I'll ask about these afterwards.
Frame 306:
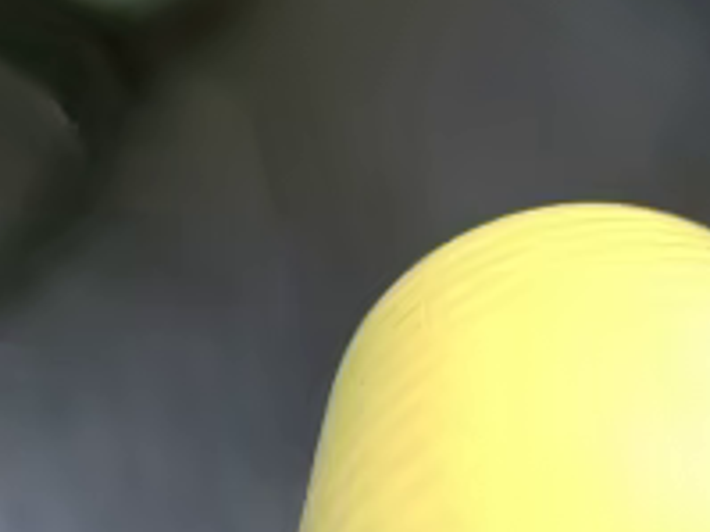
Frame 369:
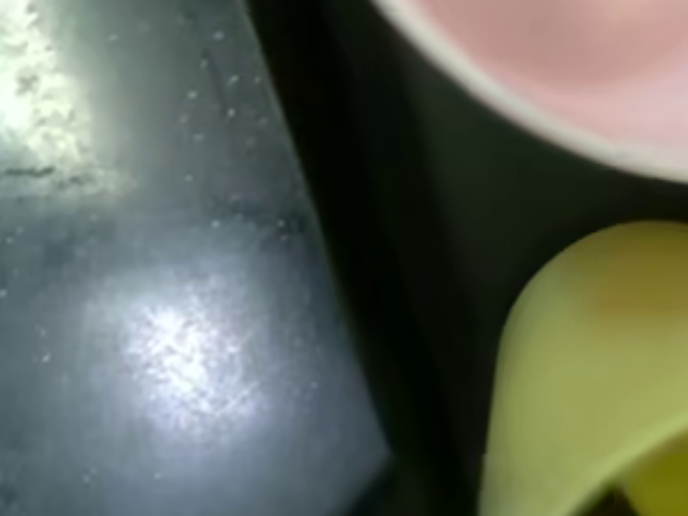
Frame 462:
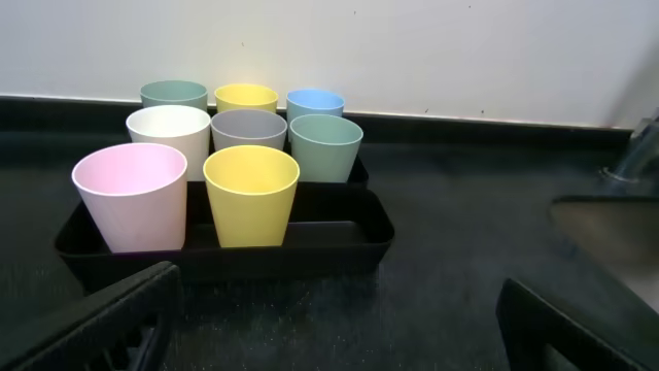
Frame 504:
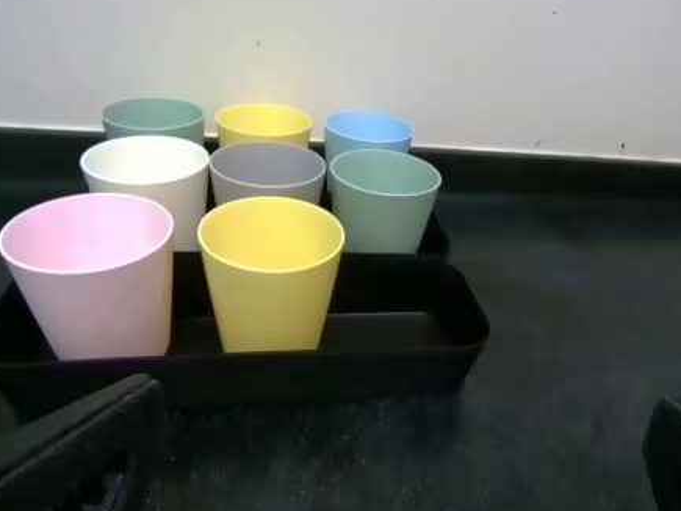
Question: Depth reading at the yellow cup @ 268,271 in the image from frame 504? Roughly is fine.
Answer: In camera coordinates, the yellow cup @ 268,271 in the image from frame 504 has a depth of 23 cm.

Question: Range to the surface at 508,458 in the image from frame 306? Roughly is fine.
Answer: Seen from the camera, the surface at 508,458 in the image from frame 306 lies at a depth of 8 cm.

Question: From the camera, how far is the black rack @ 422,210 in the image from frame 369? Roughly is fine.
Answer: Judging by eye, the black rack @ 422,210 in the image from frame 369 is 14 cm from the camera.

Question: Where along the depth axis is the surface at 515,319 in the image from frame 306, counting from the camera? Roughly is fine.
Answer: The estimated depth of the surface at 515,319 in the image from frame 306 from the camera is 11 cm.

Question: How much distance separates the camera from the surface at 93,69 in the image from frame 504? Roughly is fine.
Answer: The surface at 93,69 in the image from frame 504 appears at a camera distance of 44 cm.

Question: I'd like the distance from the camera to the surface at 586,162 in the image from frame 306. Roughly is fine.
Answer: Measured from the camera, the surface at 586,162 in the image from frame 306 is 39 cm away.

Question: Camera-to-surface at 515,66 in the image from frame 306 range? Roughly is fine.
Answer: Judging by eye, the surface at 515,66 in the image from frame 306 is 39 cm from the camera.

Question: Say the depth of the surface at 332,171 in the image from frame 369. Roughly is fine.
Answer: The camera sees the surface at 332,171 in the image from frame 369 at a depth of 14 cm.

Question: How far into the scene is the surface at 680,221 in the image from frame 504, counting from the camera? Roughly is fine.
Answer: The distance between the lens and the surface at 680,221 in the image from frame 504 is 51 cm.

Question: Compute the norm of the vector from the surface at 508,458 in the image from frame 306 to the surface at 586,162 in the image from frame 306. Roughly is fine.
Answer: As the crow flies, the surface at 508,458 in the image from frame 306 to the surface at 586,162 in the image from frame 306 is 32 cm.

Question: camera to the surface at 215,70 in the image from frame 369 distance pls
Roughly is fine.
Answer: From where the picture was taken, the surface at 215,70 in the image from frame 369 is about 14 cm away.

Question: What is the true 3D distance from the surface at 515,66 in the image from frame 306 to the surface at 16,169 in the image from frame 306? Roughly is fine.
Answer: The segment joining the surface at 515,66 in the image from frame 306 and the surface at 16,169 in the image from frame 306 has a length of 17 cm.

